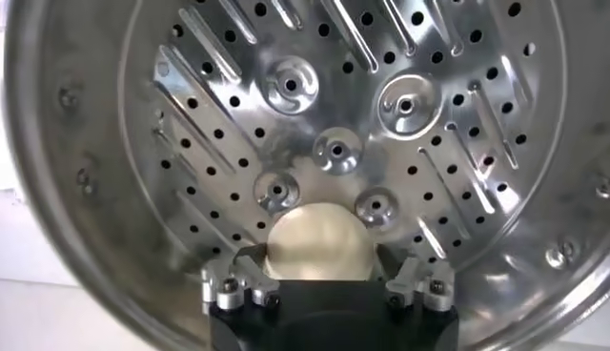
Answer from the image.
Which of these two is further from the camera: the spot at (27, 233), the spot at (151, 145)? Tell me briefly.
The spot at (27, 233) sits farther back.
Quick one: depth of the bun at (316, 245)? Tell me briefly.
Maybe 8.8in.
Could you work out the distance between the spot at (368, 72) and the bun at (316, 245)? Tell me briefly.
It's about 4.8in.
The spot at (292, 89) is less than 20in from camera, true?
Yes
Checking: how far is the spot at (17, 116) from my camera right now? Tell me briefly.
The depth is 5.1in.
